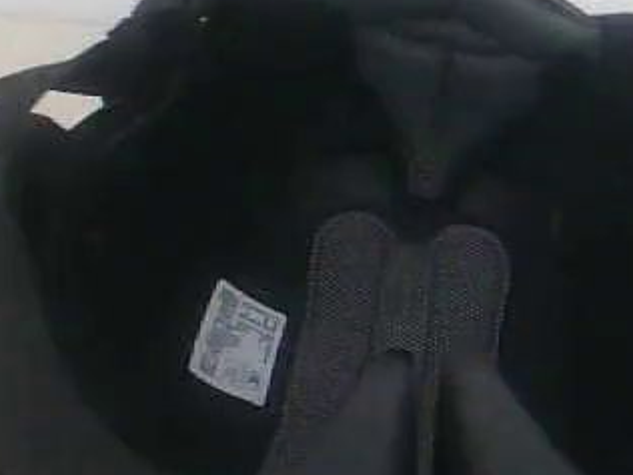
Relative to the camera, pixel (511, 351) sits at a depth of 0.372 meters.
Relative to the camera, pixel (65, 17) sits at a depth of 0.707 meters.
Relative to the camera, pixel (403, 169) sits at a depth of 0.400 meters.
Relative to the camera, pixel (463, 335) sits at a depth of 0.373 meters.
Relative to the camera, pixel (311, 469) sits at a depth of 0.088 meters.
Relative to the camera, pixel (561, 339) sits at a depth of 0.371 meters.
